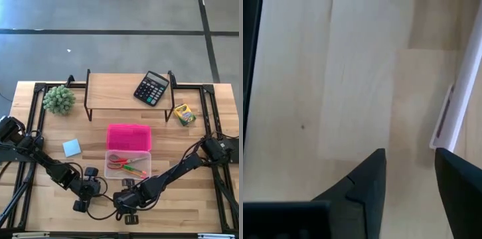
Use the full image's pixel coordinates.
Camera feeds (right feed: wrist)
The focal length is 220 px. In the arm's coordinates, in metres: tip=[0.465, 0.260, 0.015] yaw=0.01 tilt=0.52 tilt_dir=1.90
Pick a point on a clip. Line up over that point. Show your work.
Clip: pixel (448, 126)
Spot straight below the gripper: (415, 156)
Offset right in the image: about 0.018 m
Offset up in the image: about 0.017 m
Image right, in the arm's axes = (cos(yaw), sin(yaw)) = (cos(0.01), sin(0.01)) = (1.000, 0.010)
Image up, in the arm's axes = (-sin(yaw), cos(yaw)) = (-0.010, 1.000)
Move = offset right * image right + offset up * image up = 0.018 * (1.000, 0.010) + 0.017 * (-0.010, 1.000) = (0.018, 0.017) m
Goal = tip + move = (0.465, 0.260) + (0.018, 0.017) = (0.483, 0.277) m
Distance to move = sqrt(0.018^2 + 0.017^2) = 0.025 m
Lined up before the move (within 0.02 m)? 0.025 >= 0.02, so no
